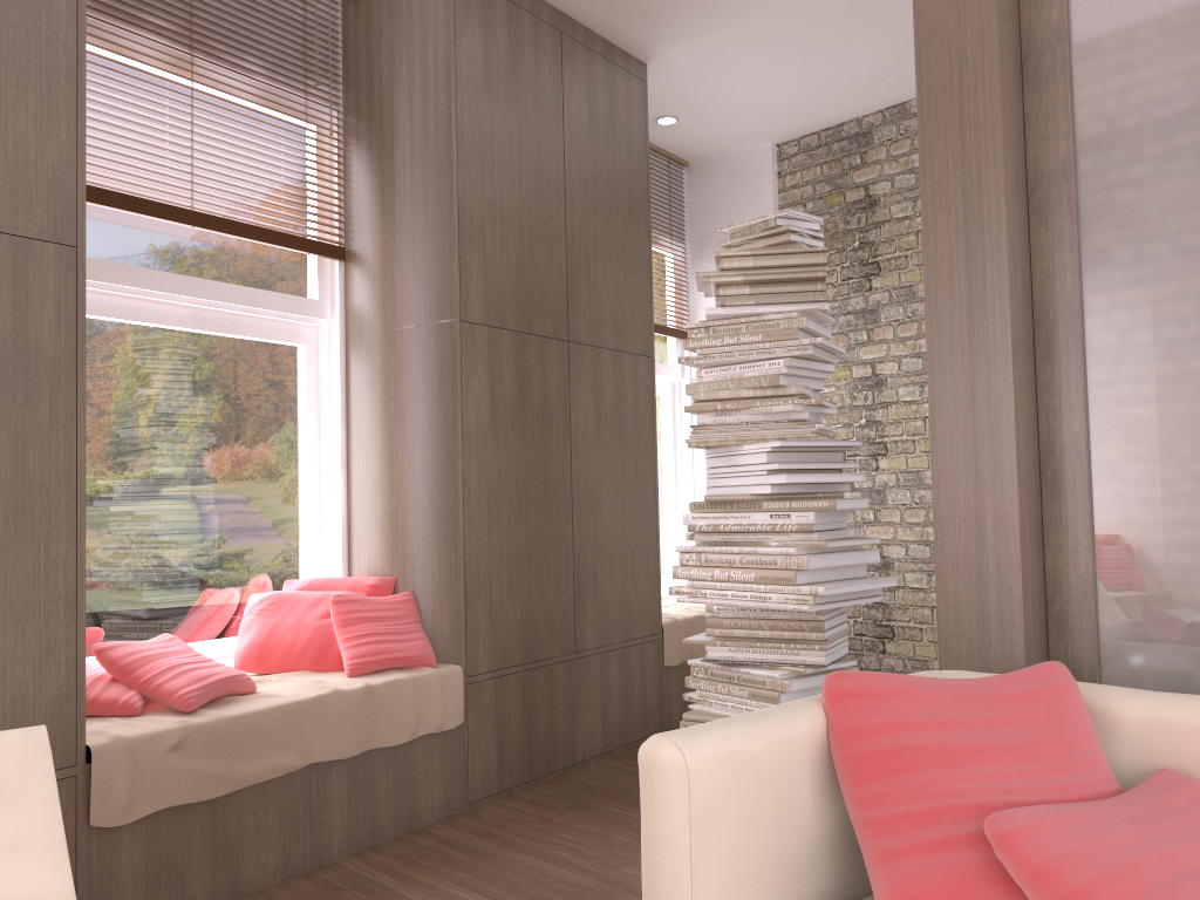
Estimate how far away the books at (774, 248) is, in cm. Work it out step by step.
Endpoints: (730, 253), (818, 245)
Actual size ~ 30.4 cm
Apparent size = sqrt((818 - 730)**2 + (253 - 245)**2) = 88 px
Focal length ~ 1040 px
Depth = focal length * actual size / apparent size = 1040 * 30.4 / 88 = 359.3 cm
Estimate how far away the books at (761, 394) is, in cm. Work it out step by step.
Endpoints: (690, 397), (819, 391)
Actual size ~ 44.7 cm
Apparent size = sqrt((819 - 690)**2 + (397 - 391)**2) = 129 px
Depth = focal length * actual size / apparent size = 1040 * 44.7 / 129 = 360.4 cm
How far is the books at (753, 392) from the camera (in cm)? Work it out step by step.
Endpoints: (687, 395), (818, 390)
Actual size ~ 45.3 cm
Apparent size = sqrt((818 - 687)**2 + (395 - 390)**2) = 131 px
Depth = focal length * actual size / apparent size = 1040 * 45.3 / 131 = 359.6 cm
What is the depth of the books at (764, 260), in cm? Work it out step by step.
Endpoints: (716, 261), (827, 258)
Actual size ~ 38.3 cm
Apparent size = sqrt((827 - 716)**2 + (261 - 258)**2) = 111 px
Depth = focal length * actual size / apparent size = 1040 * 38.3 / 111 = 358.8 cm
